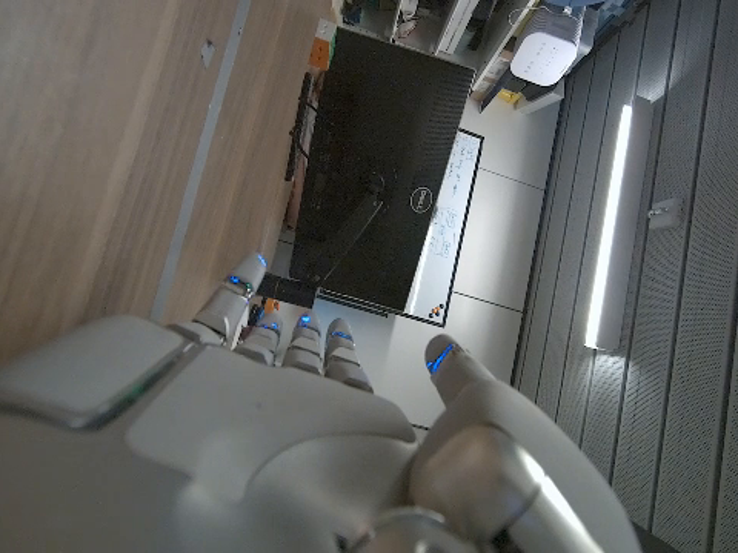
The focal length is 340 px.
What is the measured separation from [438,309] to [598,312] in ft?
2.596

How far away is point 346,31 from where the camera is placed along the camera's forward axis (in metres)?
0.827

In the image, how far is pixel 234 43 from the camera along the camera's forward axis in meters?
0.267

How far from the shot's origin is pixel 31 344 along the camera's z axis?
0.468ft

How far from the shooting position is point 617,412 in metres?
1.531

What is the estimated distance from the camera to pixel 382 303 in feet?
3.290

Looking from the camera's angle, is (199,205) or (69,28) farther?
(199,205)

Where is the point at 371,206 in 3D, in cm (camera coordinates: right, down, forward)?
(0.6, -15.1, 80.3)

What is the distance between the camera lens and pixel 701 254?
1344mm

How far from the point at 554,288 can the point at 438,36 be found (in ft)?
5.251

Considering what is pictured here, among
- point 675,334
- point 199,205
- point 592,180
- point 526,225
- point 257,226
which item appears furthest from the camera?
point 526,225

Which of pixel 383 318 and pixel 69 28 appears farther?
pixel 383 318

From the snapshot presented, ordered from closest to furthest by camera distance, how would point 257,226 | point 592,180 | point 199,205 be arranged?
point 199,205 → point 257,226 → point 592,180

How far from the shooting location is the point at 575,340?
6.092ft

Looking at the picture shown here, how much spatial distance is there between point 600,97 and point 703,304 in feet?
4.376

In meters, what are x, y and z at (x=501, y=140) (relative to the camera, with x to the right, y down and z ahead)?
(0.897, -0.845, 2.310)

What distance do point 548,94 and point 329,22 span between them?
6.444ft

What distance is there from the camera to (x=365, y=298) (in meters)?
1.001

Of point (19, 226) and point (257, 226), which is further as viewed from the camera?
point (257, 226)

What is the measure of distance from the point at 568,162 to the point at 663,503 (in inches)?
68.83

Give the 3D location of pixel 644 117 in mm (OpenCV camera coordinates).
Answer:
(1349, -717, 1672)

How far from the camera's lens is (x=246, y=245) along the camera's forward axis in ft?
1.475

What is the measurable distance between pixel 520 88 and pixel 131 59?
251.8 centimetres
